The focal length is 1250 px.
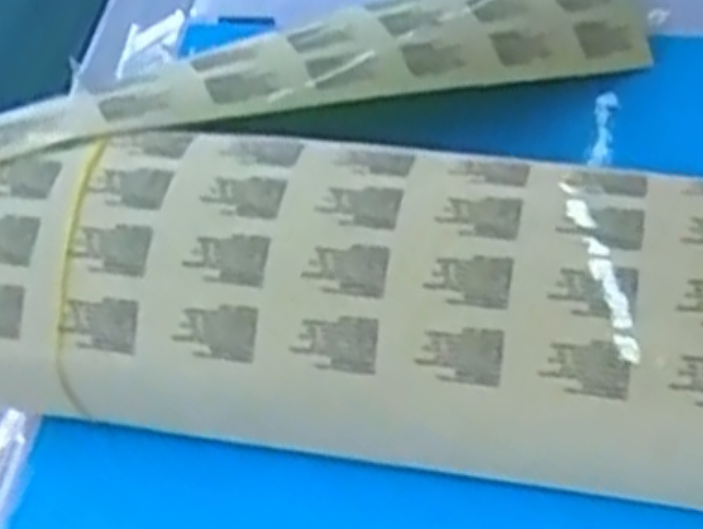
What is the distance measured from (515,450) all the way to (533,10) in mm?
202

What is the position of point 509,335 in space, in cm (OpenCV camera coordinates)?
(4.6, 2.1, 35.9)

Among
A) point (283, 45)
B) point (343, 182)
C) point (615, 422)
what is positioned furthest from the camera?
point (283, 45)

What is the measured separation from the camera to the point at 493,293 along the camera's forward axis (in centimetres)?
36.5

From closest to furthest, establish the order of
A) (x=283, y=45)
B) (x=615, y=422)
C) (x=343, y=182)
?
(x=615, y=422) → (x=343, y=182) → (x=283, y=45)

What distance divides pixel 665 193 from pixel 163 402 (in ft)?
0.555

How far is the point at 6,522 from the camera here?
1.307 feet

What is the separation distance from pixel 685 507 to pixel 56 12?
1.212 feet

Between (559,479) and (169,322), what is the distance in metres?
0.128

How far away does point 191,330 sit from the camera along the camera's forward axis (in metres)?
0.382

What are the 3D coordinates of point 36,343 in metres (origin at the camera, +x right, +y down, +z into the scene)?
(-0.097, 0.025, 0.395)

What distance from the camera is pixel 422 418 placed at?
372mm

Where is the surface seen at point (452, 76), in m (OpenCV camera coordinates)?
(0.038, -0.071, 0.473)

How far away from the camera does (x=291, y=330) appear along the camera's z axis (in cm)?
37.5

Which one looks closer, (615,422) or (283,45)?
(615,422)

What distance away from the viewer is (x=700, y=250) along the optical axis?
1.184 ft

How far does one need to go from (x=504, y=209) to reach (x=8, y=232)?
156mm

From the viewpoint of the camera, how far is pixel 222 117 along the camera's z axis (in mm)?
430

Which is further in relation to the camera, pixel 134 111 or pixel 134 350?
pixel 134 111

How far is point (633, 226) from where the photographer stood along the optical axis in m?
0.369

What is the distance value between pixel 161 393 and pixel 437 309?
92mm

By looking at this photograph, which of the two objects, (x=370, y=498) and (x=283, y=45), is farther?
(x=283, y=45)

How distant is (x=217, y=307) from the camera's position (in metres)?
0.382
